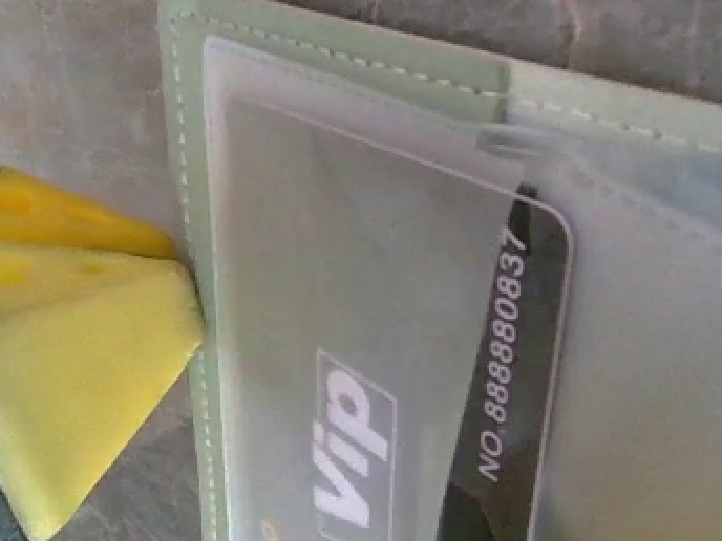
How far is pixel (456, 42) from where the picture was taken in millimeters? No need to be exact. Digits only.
86
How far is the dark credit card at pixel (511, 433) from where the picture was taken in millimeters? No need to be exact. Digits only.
91
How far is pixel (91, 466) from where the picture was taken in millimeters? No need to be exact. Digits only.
112
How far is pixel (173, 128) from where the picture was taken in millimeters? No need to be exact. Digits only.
135
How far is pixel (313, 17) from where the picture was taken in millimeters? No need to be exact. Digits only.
102
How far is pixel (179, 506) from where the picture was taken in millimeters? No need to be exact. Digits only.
176
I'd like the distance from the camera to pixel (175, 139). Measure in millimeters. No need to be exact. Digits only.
135
